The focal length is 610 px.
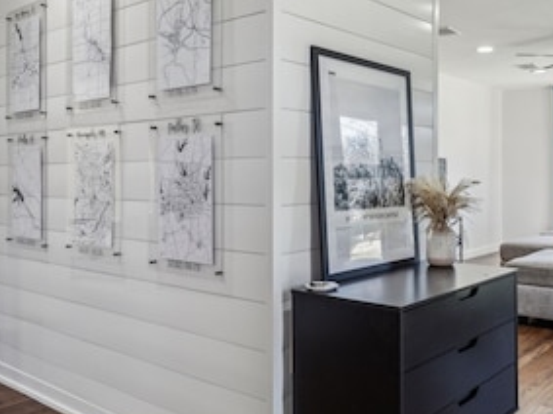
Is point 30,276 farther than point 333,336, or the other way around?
point 30,276

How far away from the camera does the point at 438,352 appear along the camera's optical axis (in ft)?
6.57

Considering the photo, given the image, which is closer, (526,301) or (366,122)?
(366,122)

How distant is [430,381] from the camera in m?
1.97

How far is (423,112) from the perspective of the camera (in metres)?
2.81

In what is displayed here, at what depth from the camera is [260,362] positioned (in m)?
2.23

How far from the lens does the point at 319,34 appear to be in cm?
226

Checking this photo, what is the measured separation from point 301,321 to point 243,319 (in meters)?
0.26

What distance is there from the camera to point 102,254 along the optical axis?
2.95 metres

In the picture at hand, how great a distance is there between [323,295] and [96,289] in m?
1.38

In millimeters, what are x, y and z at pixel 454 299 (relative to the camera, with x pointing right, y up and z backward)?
(620, -319, -2063)

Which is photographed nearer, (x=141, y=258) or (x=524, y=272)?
(x=141, y=258)

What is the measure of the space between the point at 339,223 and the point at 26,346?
6.95 ft

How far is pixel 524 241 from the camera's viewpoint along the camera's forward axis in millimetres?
5397

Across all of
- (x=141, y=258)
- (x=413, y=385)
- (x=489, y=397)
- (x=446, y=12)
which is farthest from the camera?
(x=446, y=12)

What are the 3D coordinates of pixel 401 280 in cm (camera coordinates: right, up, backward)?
(48, -28, -228)

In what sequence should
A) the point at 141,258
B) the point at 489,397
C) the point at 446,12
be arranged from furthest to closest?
the point at 446,12 → the point at 141,258 → the point at 489,397

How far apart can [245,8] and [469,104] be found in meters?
6.50

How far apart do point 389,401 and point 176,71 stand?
4.89 feet

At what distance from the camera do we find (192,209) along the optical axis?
8.03ft

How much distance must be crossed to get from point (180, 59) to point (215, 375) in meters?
1.24

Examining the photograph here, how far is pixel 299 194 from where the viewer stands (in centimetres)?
223

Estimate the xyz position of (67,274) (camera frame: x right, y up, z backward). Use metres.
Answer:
(-1.01, -0.32, -3.19)
